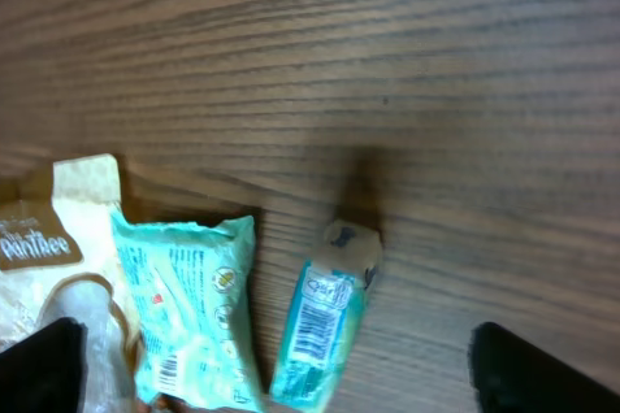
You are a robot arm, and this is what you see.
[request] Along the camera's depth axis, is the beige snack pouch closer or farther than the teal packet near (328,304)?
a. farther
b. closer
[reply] a
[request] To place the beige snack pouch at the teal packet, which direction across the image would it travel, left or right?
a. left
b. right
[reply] b
